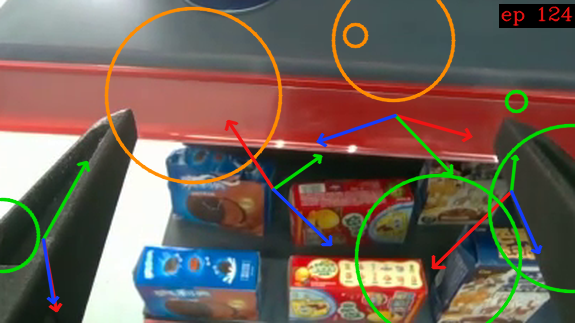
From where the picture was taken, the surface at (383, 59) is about 22.0 cm away.
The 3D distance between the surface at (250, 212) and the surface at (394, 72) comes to 34.7 cm.
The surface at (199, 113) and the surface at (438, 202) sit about 39.1 cm from each other.
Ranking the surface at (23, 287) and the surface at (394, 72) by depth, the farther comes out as the surface at (394, 72).
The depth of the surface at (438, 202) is 54.5 cm.
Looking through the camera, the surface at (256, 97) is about 22.3 cm away.
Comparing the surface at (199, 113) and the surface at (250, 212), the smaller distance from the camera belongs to the surface at (199, 113).
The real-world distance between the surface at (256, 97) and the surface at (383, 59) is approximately 6.3 cm.
